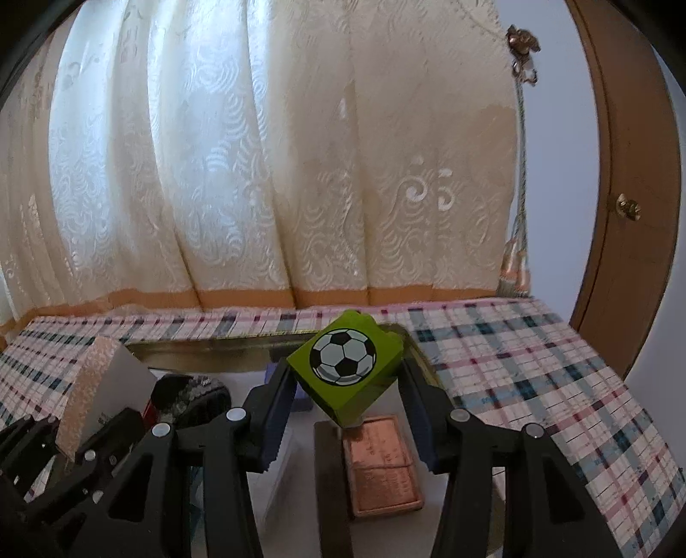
camera to pixel 379,271 distance pls
[m] A rough figure will do. Just the number.
Answer: 0.34
From where this photo was taken, how far away is the green football block at 345,365 in m? A rough figure will do. Just the number.
Answer: 0.10
Of pixel 319,216 and pixel 250,162, which lies nearer to the camera?
Answer: pixel 250,162
